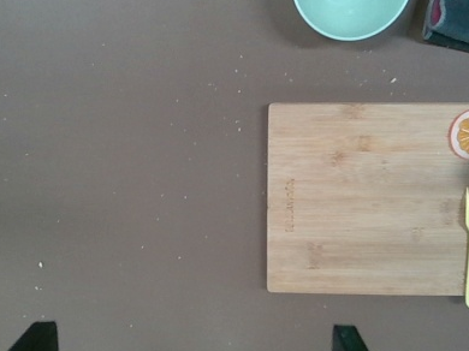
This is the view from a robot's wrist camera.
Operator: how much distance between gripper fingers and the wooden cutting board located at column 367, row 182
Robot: 41.8 centimetres
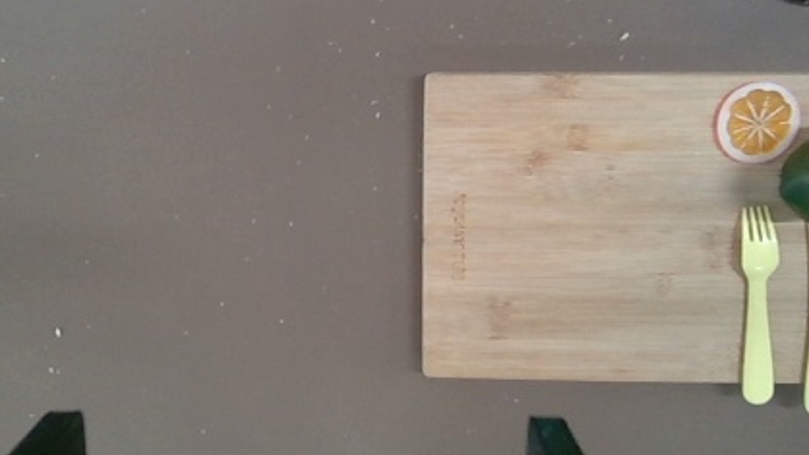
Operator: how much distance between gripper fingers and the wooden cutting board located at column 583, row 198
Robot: 41.9 centimetres
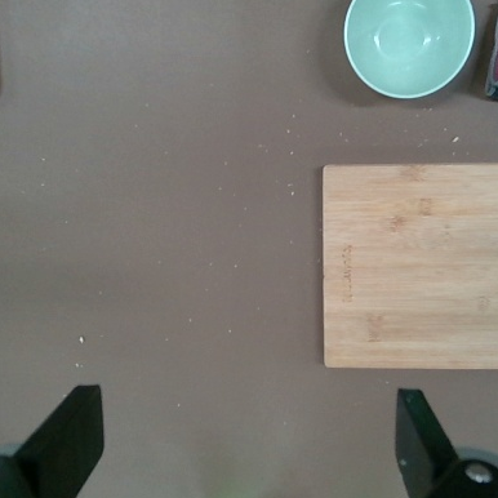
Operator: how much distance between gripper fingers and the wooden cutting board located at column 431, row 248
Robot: 41.8 centimetres
